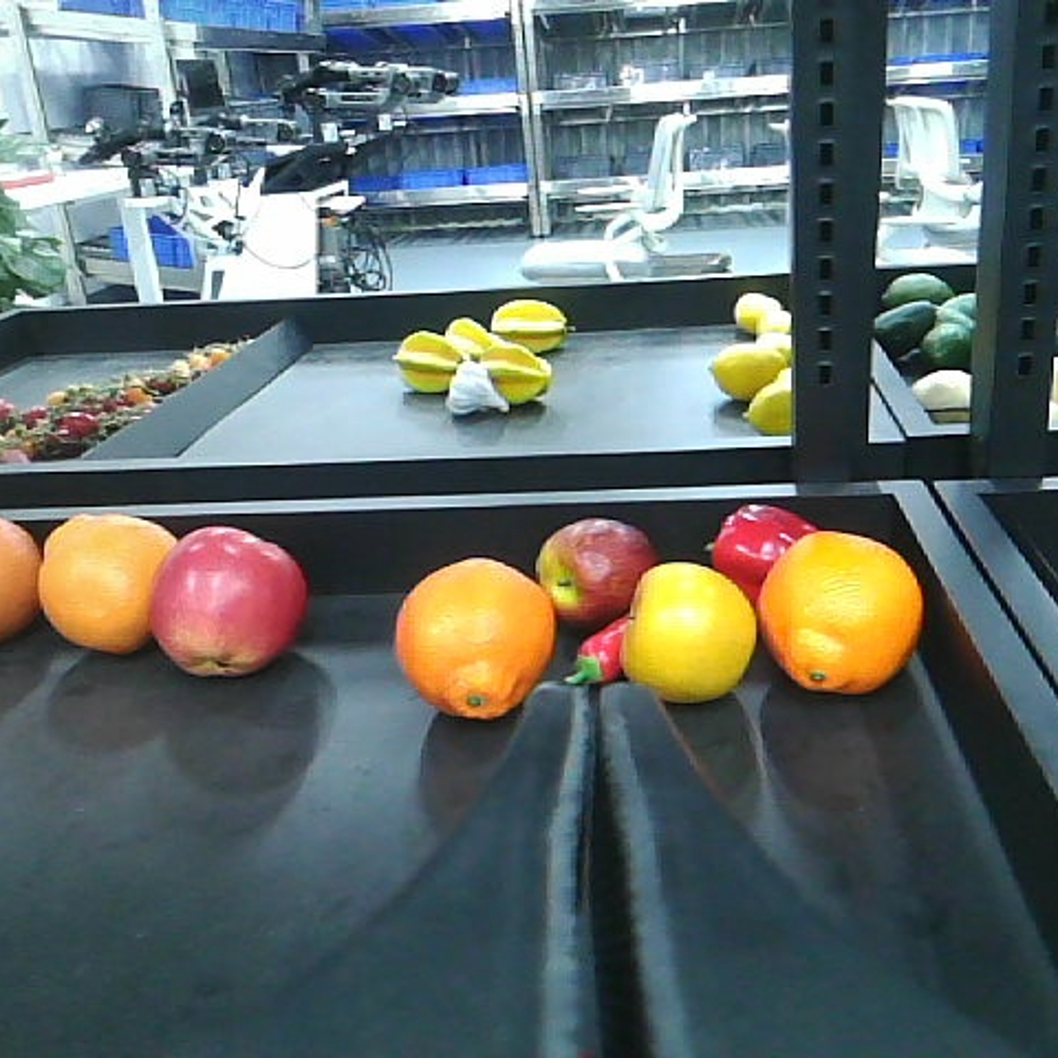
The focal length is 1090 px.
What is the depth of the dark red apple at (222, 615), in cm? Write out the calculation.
Physical size ≈ 9.4 cm
Edge pixels: (201, 675), (252, 534)
Apparent size = sqrt((252 - 201)^2 + (675 - 534)^2) = 150 px
Distance from the camera = focal length * physical size / apparent size = 1090 * 9.4 / 150 = 68.3 cm
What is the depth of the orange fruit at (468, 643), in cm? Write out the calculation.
Physical size ≈ 9.2 cm
Edge pixels: (419, 693), (532, 580)
Apparent size = sqrt((532 - 419)^2 + (693 - 580)^2) = 160 px
Distance from the camera = focal length * physical size / apparent size = 1090 * 9.2 / 160 = 62.7 cm
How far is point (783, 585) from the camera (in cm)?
63.8
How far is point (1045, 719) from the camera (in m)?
0.497
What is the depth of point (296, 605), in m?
0.720
